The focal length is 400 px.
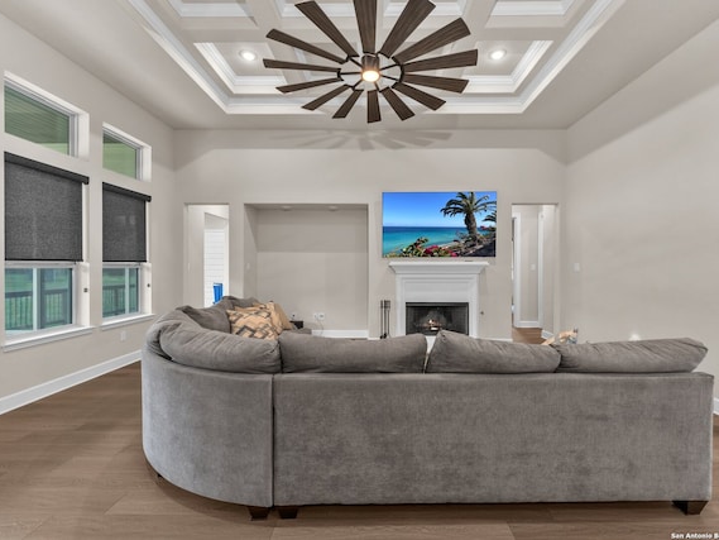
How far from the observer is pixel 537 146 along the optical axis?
581cm

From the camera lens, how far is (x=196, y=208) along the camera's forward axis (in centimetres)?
675

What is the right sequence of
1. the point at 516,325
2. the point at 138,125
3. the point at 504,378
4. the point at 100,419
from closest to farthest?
1. the point at 504,378
2. the point at 100,419
3. the point at 138,125
4. the point at 516,325

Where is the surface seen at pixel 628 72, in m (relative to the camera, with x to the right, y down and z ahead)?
(2.79, -2.04, 4.07)

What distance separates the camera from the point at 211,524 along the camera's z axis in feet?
6.14

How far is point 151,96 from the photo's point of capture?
16.2 feet

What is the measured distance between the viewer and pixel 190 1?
352 cm

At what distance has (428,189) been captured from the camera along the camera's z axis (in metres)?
5.91

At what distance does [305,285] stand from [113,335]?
2726mm

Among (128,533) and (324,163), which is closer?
(128,533)

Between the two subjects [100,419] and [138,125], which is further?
[138,125]

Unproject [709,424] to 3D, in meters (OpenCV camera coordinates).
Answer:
(1.61, 0.71, 1.79)

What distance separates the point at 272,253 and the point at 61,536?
5012 millimetres

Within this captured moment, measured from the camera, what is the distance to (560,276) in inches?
233

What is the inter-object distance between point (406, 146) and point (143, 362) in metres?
4.67

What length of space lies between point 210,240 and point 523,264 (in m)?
6.11

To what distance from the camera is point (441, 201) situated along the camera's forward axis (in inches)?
233

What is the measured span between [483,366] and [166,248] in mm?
5334

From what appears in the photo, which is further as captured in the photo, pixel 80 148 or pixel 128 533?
pixel 80 148

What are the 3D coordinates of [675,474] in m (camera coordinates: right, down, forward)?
(1.45, 0.94, 1.80)

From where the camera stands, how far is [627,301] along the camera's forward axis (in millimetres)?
4332

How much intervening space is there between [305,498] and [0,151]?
3.63 m

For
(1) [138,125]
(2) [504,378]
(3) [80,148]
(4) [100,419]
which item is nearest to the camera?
(2) [504,378]
